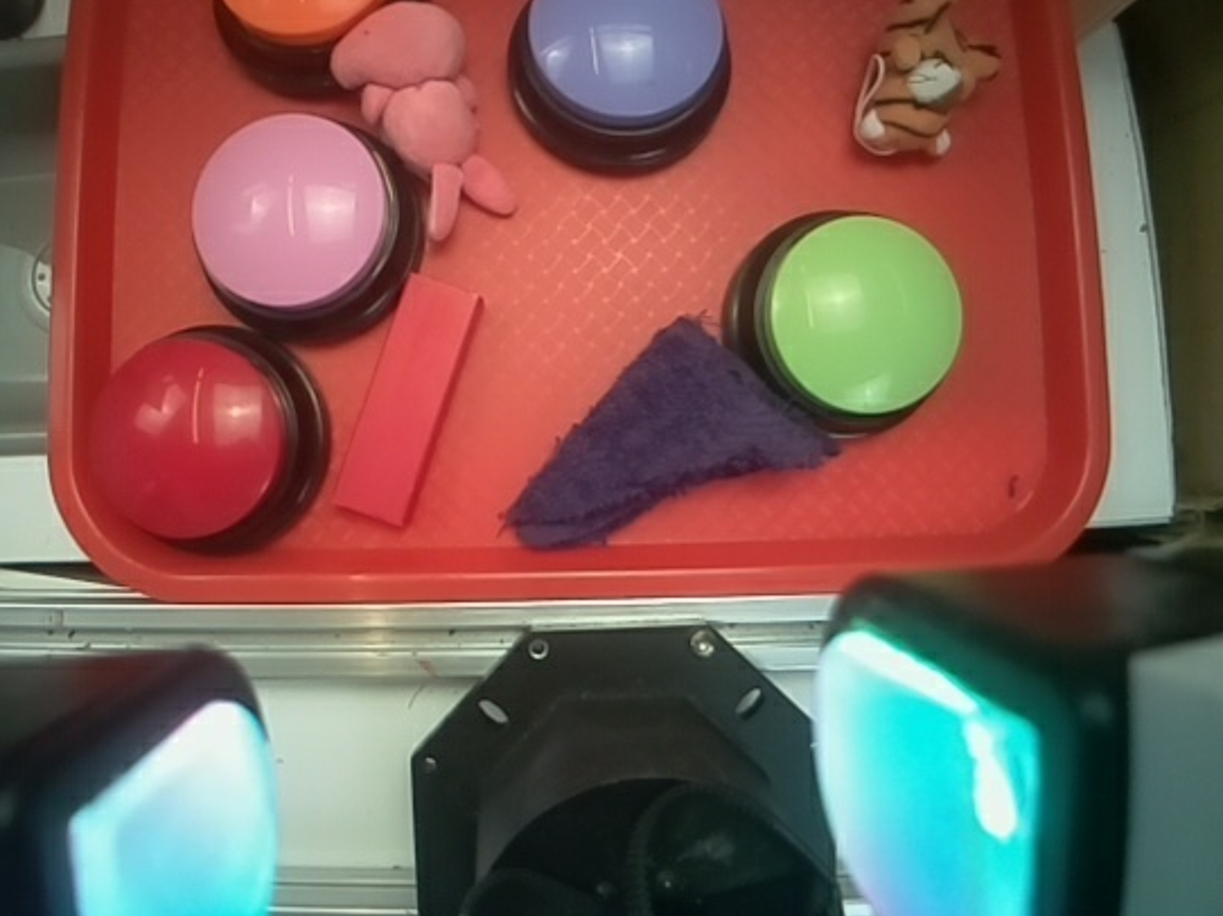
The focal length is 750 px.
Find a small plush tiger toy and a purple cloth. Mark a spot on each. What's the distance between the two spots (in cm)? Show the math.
Small plush tiger toy: pixel (921, 73), depth ≈ 26.7 cm
Purple cloth: pixel (650, 432), depth ≈ 27.9 cm
Offset across the image ≈ 16.6 cm
Depth offset = 27.9 − 26.7 = 1.2 cm
Straight-line distance = √(offset across the image² + depth offset²) = √(16.6² + 1.2²) = 16.6 cm
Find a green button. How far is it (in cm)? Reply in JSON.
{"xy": [860, 312], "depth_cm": 25.5}
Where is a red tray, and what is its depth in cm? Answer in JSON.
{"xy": [650, 556], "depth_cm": 28.1}
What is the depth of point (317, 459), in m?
0.272
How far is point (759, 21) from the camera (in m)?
0.297
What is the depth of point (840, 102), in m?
0.295
